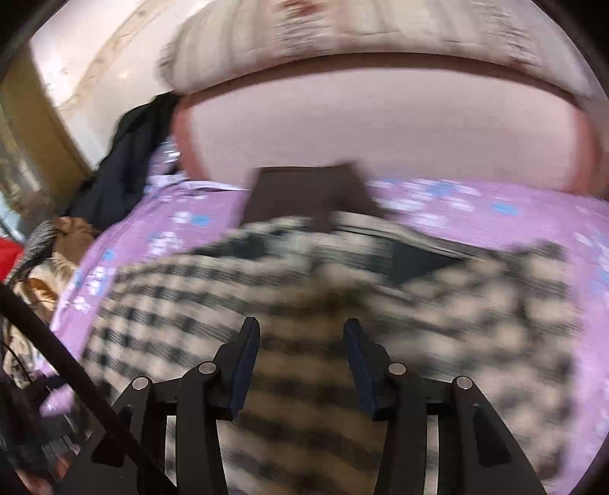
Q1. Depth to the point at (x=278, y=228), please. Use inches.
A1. 8.6 in.

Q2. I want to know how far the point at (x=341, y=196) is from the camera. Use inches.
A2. 7.6 in.

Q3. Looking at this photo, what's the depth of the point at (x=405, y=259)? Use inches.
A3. 6.6 in.

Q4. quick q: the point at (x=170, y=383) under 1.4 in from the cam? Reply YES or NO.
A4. NO.

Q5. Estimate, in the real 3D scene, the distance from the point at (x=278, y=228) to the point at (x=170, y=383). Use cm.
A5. 16.9 cm.

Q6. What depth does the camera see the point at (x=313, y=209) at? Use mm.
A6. 213 mm.

